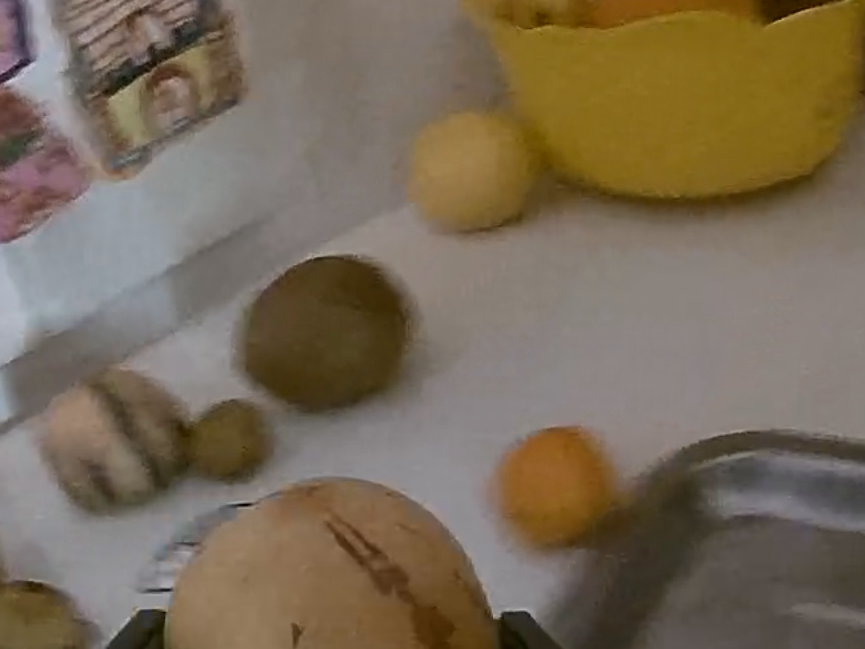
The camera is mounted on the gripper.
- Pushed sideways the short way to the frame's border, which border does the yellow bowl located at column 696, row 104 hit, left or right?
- right
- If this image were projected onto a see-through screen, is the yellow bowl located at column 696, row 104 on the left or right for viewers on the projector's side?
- right
